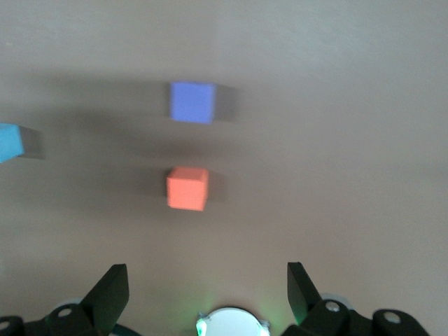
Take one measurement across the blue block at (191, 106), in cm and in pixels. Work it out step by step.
True size ≈ 6.2 cm
Opposite edges: (191, 121), (193, 82)
Apparent size = √((193 − 191)² + (121 − 82)²) = 39 px
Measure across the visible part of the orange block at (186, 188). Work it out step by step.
True size ≈ 8.1 cm
Opposite edges: (185, 208), (189, 167)
Apparent size = √((189 − 185)² + (208 − 167)²) = 41 px
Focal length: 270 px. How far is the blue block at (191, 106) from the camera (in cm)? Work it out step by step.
Depth = focal length × true size / apparent size = 270 × 6.2 / 39 = 42.9 cm
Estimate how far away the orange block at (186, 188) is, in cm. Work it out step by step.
Depth = focal length × true size / apparent size = 270 × 8.1 / 41 = 53.3 cm
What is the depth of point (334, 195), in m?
0.535
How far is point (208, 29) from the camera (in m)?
0.442
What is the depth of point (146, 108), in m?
0.503
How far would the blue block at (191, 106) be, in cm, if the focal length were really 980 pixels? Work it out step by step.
Depth = focal length × true size / apparent size = 980 × 6.2 / 39 = 155.8 cm
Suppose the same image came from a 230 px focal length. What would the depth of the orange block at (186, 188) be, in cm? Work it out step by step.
Depth = focal length × true size / apparent size = 230 × 8.1 / 41 = 45.4 cm
